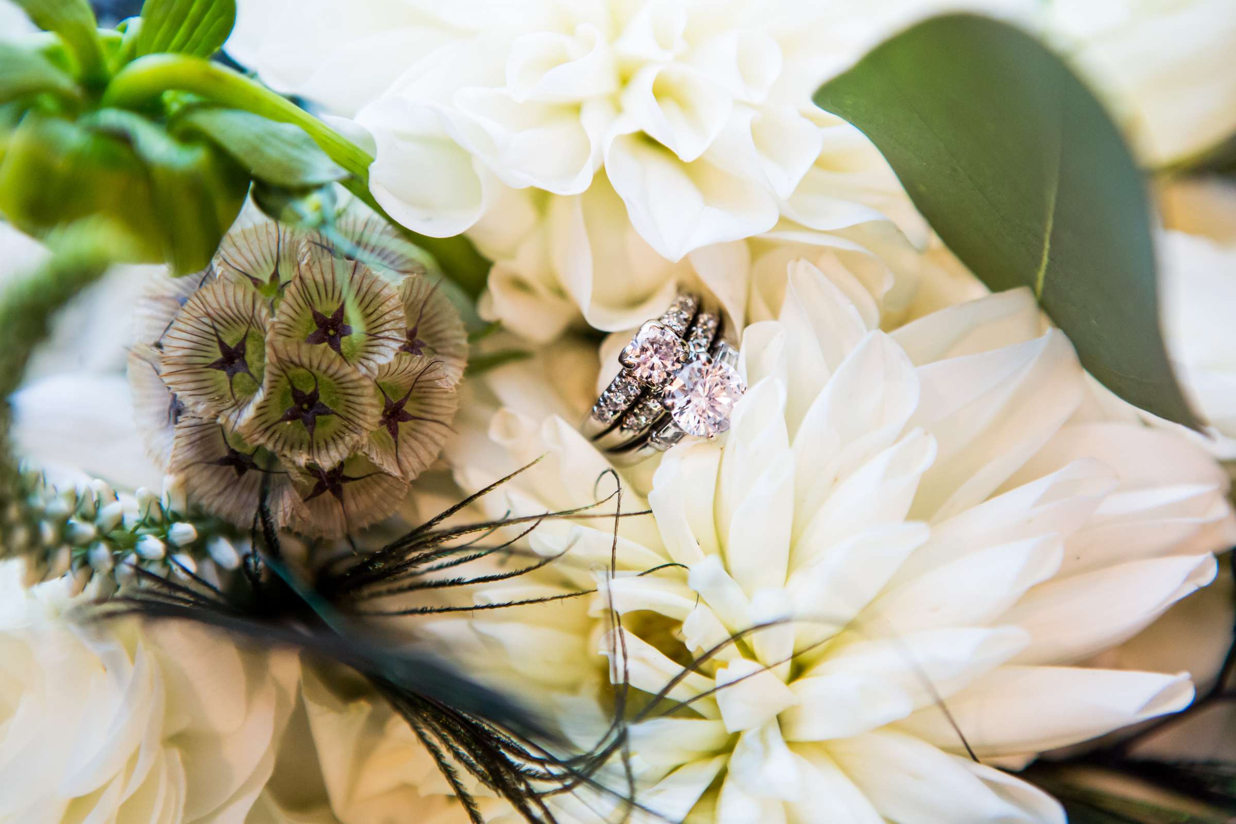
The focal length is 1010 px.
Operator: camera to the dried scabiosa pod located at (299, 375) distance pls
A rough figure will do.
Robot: 12 cm
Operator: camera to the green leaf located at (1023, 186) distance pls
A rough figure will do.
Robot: 11 cm
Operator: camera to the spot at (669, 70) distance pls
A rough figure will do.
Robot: 13 cm
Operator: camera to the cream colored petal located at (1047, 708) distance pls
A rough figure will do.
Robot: 11 cm
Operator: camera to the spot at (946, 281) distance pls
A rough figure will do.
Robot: 14 cm
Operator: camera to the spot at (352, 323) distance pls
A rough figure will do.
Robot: 12 cm
